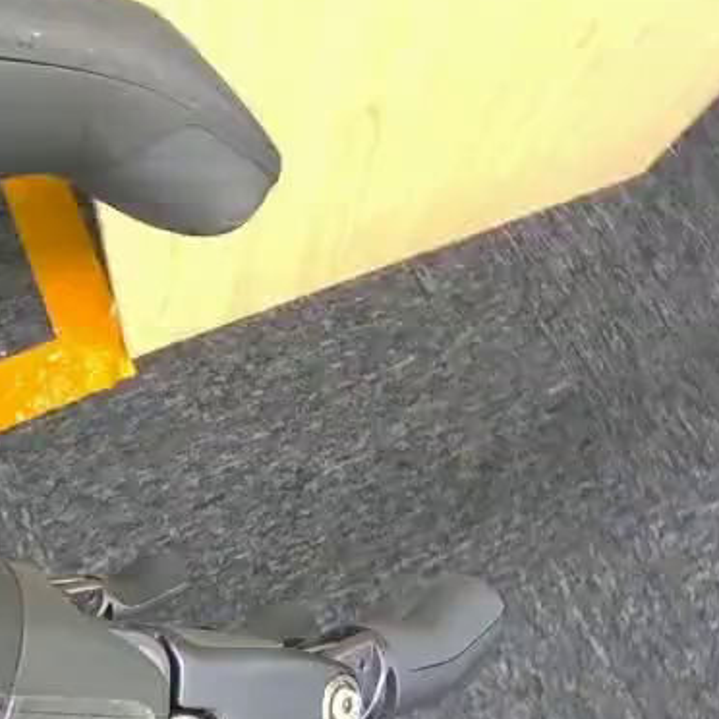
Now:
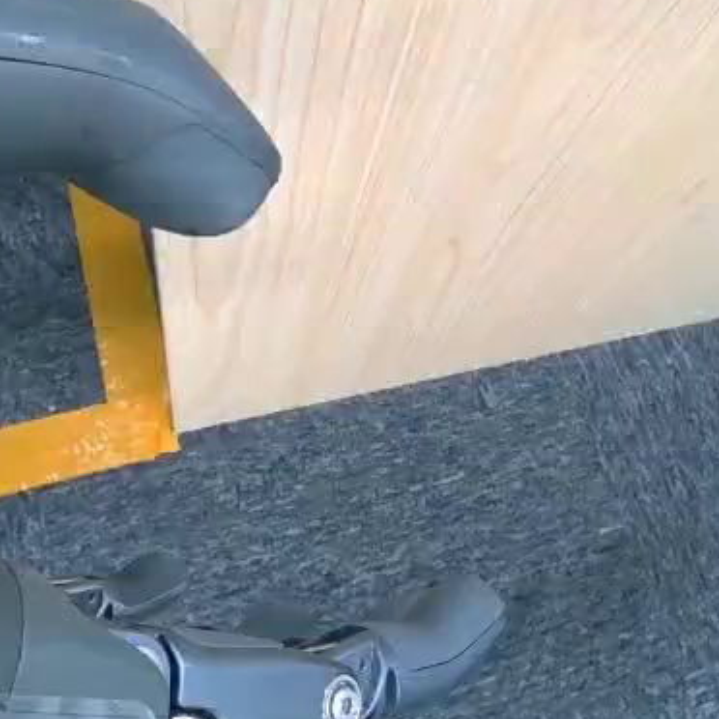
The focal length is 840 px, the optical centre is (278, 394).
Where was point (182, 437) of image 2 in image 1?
[137, 362]
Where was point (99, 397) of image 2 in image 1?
[48, 334]
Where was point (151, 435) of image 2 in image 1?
[106, 365]
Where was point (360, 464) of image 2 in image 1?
[313, 363]
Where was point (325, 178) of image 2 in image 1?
[239, 47]
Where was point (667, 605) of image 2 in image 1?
[621, 451]
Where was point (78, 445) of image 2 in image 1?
[35, 384]
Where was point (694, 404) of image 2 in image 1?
[620, 262]
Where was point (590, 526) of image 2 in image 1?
[539, 388]
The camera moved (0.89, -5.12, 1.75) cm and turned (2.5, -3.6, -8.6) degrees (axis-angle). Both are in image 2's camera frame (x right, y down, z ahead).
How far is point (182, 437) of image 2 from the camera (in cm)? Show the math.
Match in image 1: (137, 362)
Lens distortion: small
Corrected for the turn = (137, 362) rotated by (-2.5, 3.6, 8.6) degrees = (194, 382)
Parallax in y = 382 - 437 = -55 px
Pixels from centre = 382 - 394 = -12 px
Depth = (focal length · move down - pixels from centre · move ahead) / parallax = (840 · (-5.12) - (-12) · 1.75) / (-55) = (-4300.8 - (-21)) / (-55) = -4279.8 / (-55) = 77.8 cm
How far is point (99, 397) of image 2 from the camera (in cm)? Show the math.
Match in image 1: (48, 334)
Lens distortion: small
Corrected for the turn = (48, 334) rotated by (-2.5, 3.6, 8.6) degrees = (113, 342)
Parallax in y = 342 - 397 = -55 px
Pixels from centre = 342 - 394 = -52 px
Depth = (focal length · move down - pixels from centre · move ahead) / parallax = (840 · (-5.12) - (-52) · 1.75) / (-55) = (-4300.8 - (-91)) / (-55) = -4209.8 / (-55) = 76.5 cm
